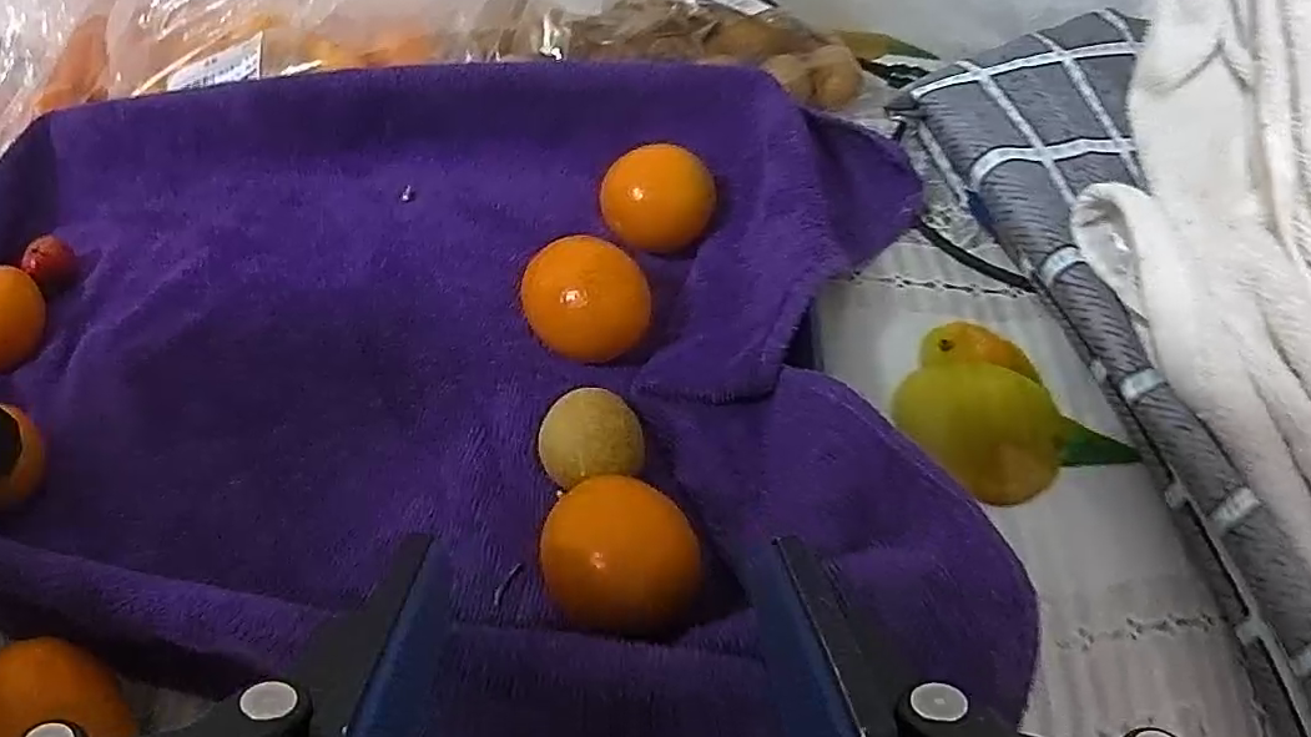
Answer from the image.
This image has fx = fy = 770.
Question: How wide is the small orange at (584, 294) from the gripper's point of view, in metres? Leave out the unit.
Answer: 0.031

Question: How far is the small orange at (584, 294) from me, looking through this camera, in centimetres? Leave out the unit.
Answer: 19.2

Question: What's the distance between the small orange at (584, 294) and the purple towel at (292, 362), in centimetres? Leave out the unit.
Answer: 8.9

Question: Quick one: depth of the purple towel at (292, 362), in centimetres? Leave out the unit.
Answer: 21.2

